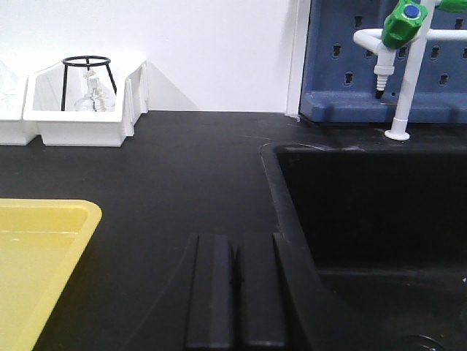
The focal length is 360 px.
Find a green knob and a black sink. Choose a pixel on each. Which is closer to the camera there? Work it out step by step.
Green knob: pixel (401, 44), depth ~ 45.2 cm
Black sink: pixel (379, 220), depth ~ 69.3 cm
Compare the depths: 45.2 < 69.3
Closer to the camera: green knob
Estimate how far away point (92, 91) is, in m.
0.663
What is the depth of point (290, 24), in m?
0.743
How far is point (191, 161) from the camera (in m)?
0.581
